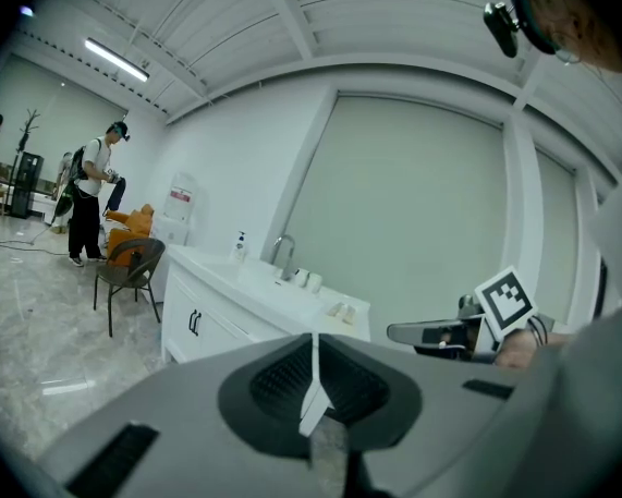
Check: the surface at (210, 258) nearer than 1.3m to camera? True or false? True.
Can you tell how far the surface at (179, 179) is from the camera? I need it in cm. About 127.9cm from the camera.
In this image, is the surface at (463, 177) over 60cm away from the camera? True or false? True.
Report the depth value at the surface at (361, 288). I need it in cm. Estimated at 100.1cm.
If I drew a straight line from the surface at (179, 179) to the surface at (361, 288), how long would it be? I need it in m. approx 1.854m
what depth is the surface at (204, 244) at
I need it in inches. Maybe 53.3in.
